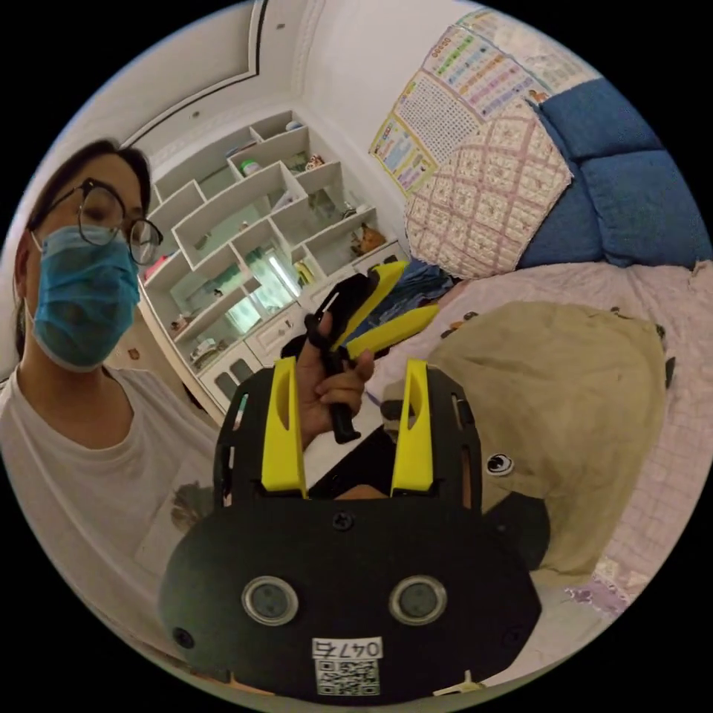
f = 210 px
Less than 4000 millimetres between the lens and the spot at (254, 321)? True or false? true
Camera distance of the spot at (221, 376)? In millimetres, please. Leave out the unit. 1700
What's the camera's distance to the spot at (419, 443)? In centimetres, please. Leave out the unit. 7.1
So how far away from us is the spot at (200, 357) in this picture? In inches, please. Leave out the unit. 65.8
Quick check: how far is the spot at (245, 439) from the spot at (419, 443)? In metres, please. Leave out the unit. 0.066
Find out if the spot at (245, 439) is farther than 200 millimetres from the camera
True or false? false
